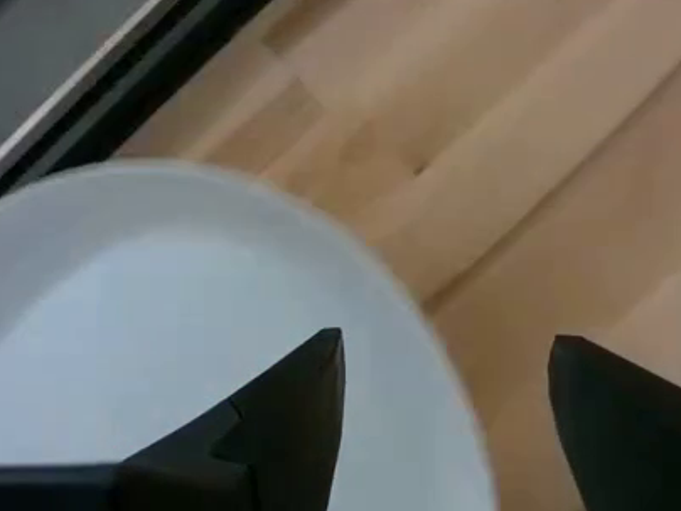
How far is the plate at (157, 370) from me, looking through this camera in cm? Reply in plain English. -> Close to 24.4cm.
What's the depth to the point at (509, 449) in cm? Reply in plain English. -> Around 20.3cm.
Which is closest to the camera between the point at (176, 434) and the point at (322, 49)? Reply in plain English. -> The point at (176, 434) is closest.
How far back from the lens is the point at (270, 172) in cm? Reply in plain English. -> It's roughly 24.3cm from the lens.
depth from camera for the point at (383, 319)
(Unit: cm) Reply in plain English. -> Around 22.2cm.
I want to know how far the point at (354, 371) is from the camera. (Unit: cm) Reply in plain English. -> 22.2cm from the camera.
